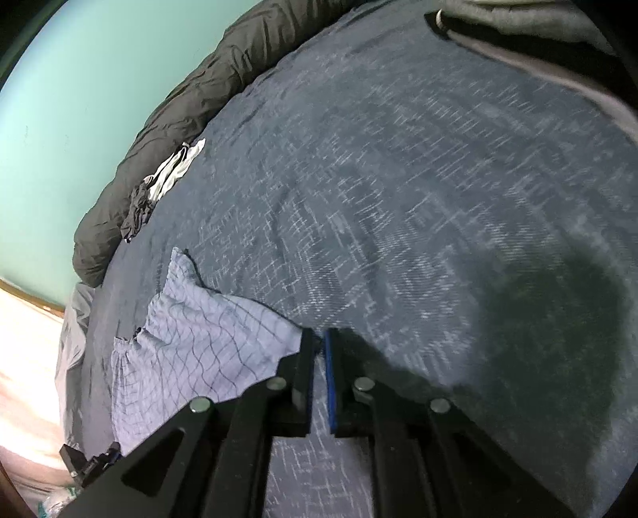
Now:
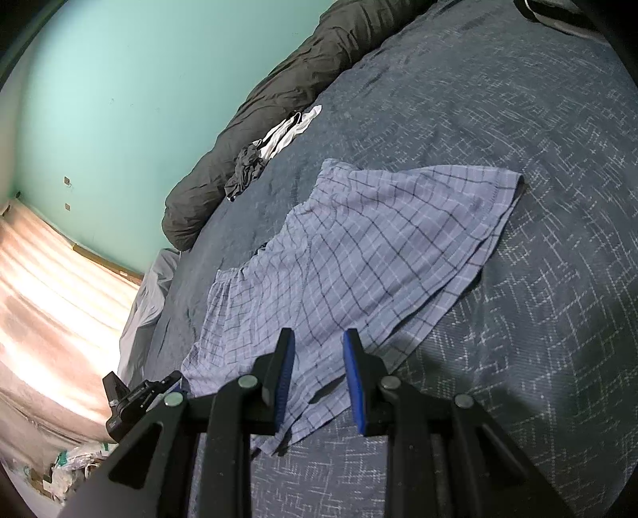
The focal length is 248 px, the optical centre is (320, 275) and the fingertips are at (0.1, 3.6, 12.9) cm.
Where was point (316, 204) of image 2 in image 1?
[164, 305]
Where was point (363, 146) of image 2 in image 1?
[204, 235]
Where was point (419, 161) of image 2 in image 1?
[235, 279]
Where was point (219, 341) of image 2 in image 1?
[125, 411]
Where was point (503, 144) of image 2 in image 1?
[306, 287]
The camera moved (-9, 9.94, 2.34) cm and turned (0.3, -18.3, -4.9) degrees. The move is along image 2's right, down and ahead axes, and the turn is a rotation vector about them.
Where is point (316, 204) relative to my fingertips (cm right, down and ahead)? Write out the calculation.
In image 1: (164, 305)
Lens distortion: significant, but it mostly cancels in the depth
With the camera's turn undone = (164, 305) rotated by (-0.3, 18.3, 4.9) degrees = (257, 294)
Shift in y = 294 - 204 = 90 px
Pixels from centre = 294 - 275 = 19 px
Depth = (focal length * move down - pixels from centre * move ahead) / shift = (248 * 9.94 - 19 * 2.34) / 90 = (2465.12 - 44.46) / 90 = 2420.66 / 90 = 26.9 cm
Right of the camera: about -0.5 cm
Down from the camera: about -8.0 cm
Offset = (right, down, depth) - fingertips = (-0.5, -8.0, 26.9) - (0.1, 3.6, 12.9) = (-0.6, -11.6, 14.0) cm
If I closed now, would that point be between the fingertips? no
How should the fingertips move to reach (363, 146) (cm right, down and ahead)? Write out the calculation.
In image 1: (204, 235)
Lens distortion: too large to triangulate
Estimated depth: about 26.4 cm
Right of the camera: about 5.2 cm
Down from the camera: about -15.4 cm
Offset = (right, down, depth) - fingertips = (5.2, -15.4, 26.4) - (0.1, 3.6, 12.9) = (5.1, -19.0, 13.5) cm
If I closed now, would that point be between the fingertips? no
